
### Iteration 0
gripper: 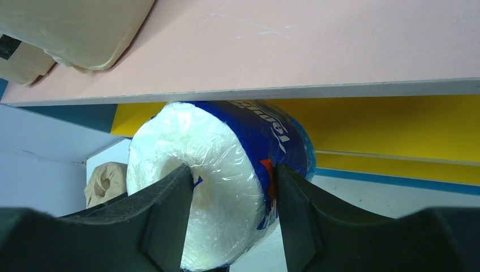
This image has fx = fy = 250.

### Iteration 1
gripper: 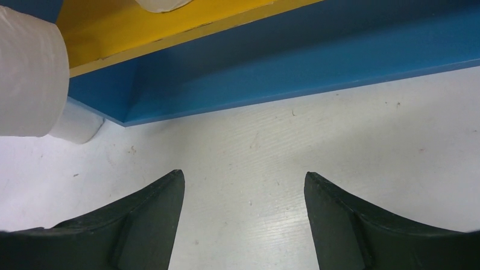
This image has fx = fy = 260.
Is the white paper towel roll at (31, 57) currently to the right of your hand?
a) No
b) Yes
a) No
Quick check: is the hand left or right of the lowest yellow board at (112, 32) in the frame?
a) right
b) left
a) right
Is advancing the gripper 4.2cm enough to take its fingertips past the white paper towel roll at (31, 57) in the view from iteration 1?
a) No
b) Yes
a) No
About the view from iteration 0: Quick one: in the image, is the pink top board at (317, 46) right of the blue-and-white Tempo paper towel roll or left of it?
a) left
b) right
b) right
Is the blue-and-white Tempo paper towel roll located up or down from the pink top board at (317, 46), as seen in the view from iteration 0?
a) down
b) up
a) down
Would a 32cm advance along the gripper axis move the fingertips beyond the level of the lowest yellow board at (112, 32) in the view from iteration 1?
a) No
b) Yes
b) Yes
